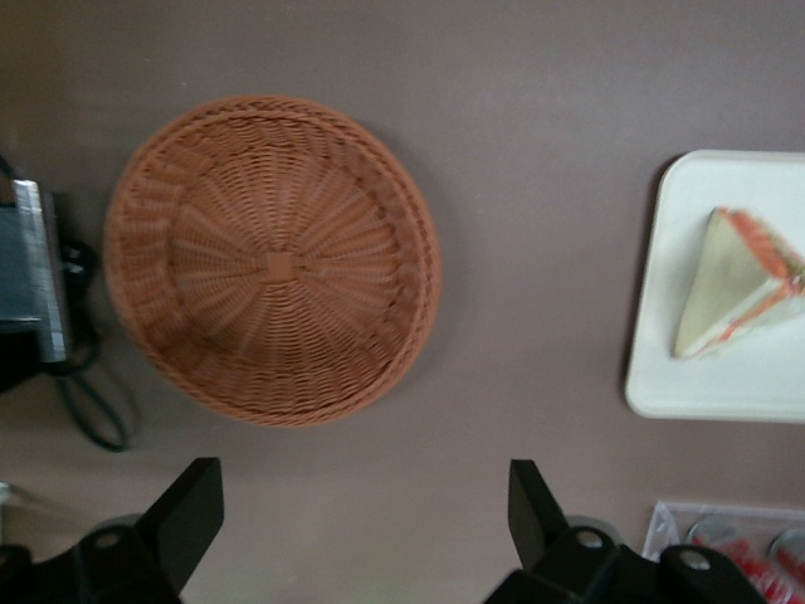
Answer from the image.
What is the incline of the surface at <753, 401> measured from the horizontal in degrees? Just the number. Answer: 1
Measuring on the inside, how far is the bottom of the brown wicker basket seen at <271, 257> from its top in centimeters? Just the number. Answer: 4.6
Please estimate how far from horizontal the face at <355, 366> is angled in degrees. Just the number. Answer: 56
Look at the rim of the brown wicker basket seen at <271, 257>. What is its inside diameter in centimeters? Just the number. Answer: 27.6
